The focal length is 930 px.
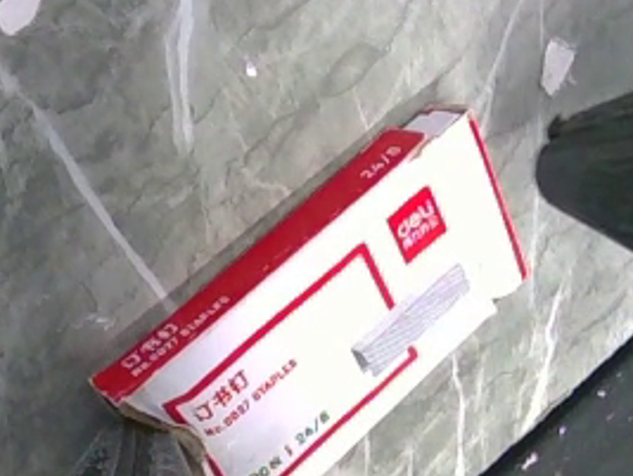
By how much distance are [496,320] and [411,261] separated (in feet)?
0.139

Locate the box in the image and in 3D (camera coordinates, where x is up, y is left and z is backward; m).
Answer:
[335,327], at (-0.015, -0.003, -0.154)

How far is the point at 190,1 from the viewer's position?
0.451 feet

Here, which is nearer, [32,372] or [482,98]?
[32,372]

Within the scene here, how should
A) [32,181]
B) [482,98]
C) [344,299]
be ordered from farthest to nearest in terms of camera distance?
[482,98], [344,299], [32,181]

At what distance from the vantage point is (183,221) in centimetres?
14.5

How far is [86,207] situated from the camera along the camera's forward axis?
0.440 ft

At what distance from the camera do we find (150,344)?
0.142 metres

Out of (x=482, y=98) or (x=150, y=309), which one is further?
(x=482, y=98)

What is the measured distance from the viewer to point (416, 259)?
16.1 cm

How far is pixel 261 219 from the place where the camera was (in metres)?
0.154

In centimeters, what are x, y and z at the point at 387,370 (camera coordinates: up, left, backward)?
(-2.3, -1.2, -16.3)

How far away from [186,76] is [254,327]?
0.040 m

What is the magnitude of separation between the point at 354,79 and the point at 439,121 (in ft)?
0.053

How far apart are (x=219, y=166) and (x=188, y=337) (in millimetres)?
27

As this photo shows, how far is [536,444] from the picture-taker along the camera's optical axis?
21.5cm

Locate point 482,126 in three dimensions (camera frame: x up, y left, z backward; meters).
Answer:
(0.020, -0.030, -0.179)

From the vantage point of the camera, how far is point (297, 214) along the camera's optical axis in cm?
15.5
